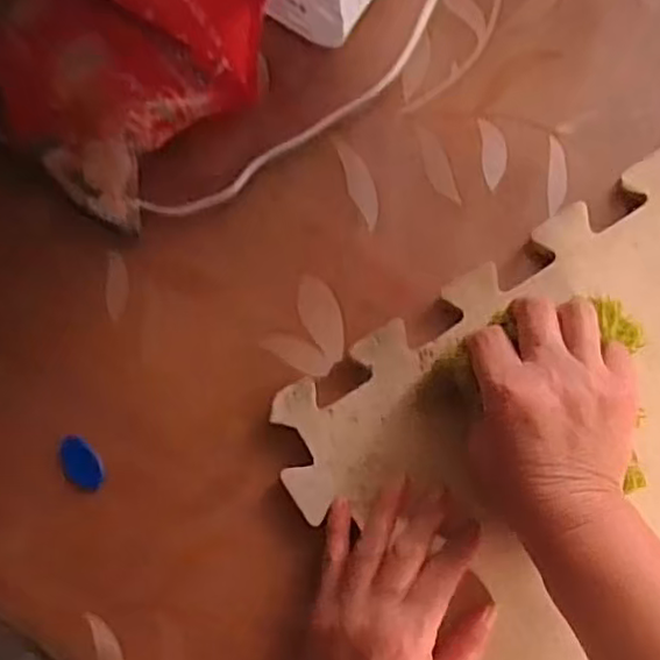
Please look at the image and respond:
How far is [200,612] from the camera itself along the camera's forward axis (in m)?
0.394

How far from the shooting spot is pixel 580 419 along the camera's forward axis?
0.335 metres

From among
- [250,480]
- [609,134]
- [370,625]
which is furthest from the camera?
[609,134]

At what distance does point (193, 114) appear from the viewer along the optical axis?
465 millimetres

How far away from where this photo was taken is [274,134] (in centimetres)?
47.2

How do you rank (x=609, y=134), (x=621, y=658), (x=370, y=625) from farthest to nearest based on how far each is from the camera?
(x=609, y=134) > (x=370, y=625) > (x=621, y=658)

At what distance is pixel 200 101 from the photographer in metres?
0.468

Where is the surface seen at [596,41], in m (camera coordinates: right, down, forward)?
(0.164, -0.168, 0.475)

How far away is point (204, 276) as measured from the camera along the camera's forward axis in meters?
0.449

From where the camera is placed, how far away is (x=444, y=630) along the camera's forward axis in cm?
36.4

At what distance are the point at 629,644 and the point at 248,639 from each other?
0.208m

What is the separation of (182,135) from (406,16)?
0.499 ft

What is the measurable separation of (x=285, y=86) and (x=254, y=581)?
29.5 centimetres

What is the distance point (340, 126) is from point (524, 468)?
24.7 cm

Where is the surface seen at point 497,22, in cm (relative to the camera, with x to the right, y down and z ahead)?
(10.5, -18.0, 48.5)

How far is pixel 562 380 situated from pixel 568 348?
18mm

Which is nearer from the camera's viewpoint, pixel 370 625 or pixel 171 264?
pixel 370 625

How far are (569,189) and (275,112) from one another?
183 millimetres

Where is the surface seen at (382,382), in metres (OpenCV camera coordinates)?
(0.031, 0.033, 0.416)

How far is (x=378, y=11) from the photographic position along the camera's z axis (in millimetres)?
480

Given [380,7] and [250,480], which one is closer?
[250,480]

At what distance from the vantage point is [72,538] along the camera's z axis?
415 mm
